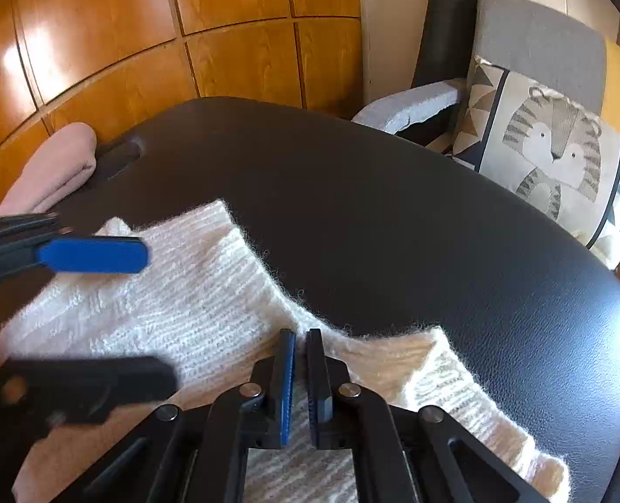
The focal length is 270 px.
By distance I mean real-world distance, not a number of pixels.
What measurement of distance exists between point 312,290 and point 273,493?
0.393 ft

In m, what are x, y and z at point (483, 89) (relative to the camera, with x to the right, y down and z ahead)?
(0.396, -0.375, 0.437)

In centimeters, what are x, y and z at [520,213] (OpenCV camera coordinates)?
(20.1, -3.9, 19.8)

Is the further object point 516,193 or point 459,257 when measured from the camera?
point 516,193

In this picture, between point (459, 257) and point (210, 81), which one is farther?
point (210, 81)

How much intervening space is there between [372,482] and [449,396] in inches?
3.02

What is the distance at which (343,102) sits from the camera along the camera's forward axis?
1025 millimetres

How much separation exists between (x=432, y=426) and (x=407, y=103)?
1.627 ft

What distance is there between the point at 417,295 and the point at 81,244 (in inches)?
7.89

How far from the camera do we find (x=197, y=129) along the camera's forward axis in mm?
390

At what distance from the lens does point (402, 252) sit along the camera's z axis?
18.2 cm

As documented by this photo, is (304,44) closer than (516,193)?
No

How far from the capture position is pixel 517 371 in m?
0.12

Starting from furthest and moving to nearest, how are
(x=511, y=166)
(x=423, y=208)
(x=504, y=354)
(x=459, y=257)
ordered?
(x=511, y=166)
(x=423, y=208)
(x=459, y=257)
(x=504, y=354)

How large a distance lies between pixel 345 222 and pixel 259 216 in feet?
0.23

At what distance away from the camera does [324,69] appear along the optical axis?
85.6 centimetres

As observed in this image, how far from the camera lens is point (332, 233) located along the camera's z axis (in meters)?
0.20

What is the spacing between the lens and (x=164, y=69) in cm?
49.6

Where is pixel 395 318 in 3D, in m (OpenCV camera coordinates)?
(0.051, 0.039, 0.151)

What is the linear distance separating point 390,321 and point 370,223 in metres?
0.08

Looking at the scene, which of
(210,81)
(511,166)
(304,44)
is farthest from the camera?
(304,44)

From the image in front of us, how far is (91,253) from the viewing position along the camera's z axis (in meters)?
0.11

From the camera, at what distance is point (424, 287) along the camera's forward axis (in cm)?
16.1
